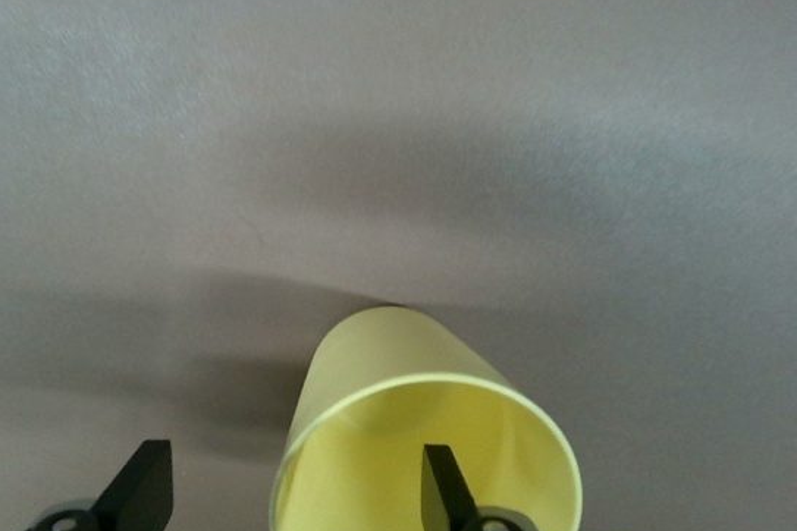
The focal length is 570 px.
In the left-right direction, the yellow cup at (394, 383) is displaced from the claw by 0.02 m right.
